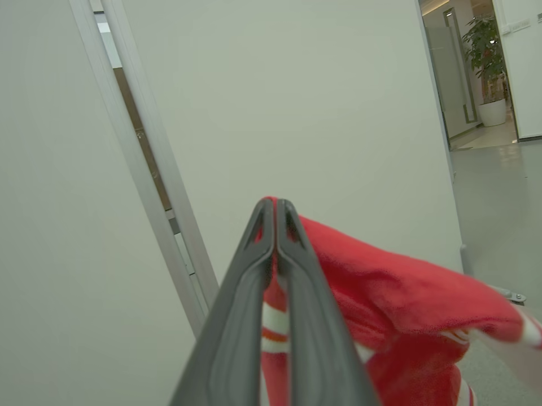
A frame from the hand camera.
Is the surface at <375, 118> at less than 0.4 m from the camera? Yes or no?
no
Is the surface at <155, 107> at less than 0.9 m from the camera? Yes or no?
yes
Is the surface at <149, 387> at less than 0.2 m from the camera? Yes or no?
no
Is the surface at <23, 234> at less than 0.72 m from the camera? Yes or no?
yes
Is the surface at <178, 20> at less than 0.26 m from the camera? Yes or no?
no
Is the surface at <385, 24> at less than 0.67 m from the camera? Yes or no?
no
